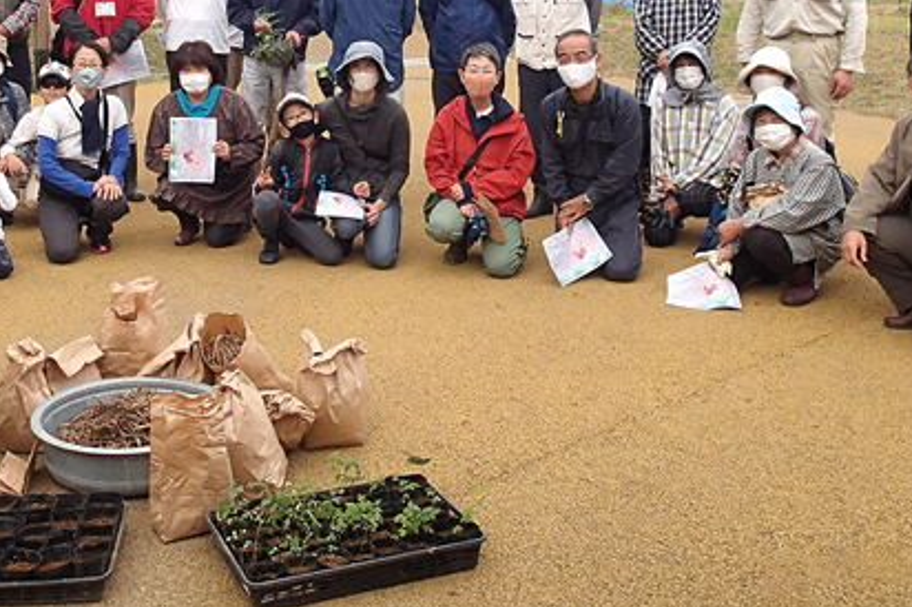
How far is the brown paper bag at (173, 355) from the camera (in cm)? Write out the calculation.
Edges: (199, 312), (199, 382)
Physical span: about 27.6 cm
Span in the image = 382 - 312 = 70 px
Focal length: about 1100 px
Distance from the camera = focal length * physical span / span in the image = 1100 * 27.6 / 70 = 433.7 cm
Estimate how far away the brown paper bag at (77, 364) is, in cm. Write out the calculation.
Edges: (45, 372), (102, 354)
Physical span: about 23.2 cm
Span in the image = sqrt((102 - 45)^2 + (372 - 354)^2) = 60 px
Distance from the camera = focal length * physical span / span in the image = 1100 * 23.2 / 60 = 425.3 cm
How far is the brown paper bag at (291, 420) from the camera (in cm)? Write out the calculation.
Edges: (270, 389), (295, 449)
Physical span: about 23.4 cm
Span in the image = sqrt((295 - 270)^2 + (449 - 389)^2) = 65 px
Distance from the camera = focal length * physical span / span in the image = 1100 * 23.4 / 65 = 396.0 cm
